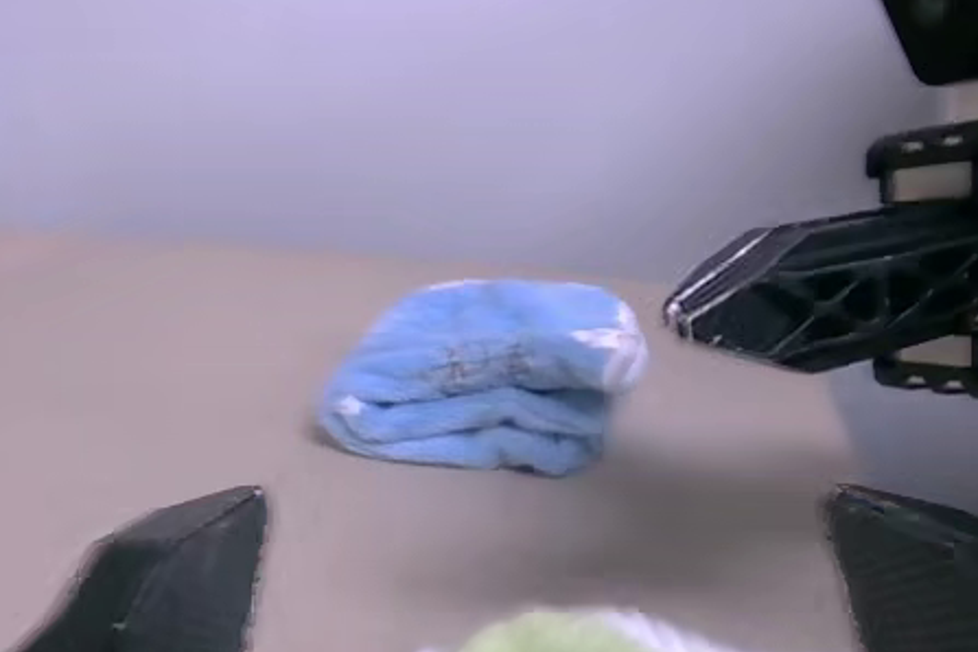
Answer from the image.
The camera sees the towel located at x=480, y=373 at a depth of 15.2 inches.
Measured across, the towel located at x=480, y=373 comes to 5.1 inches.
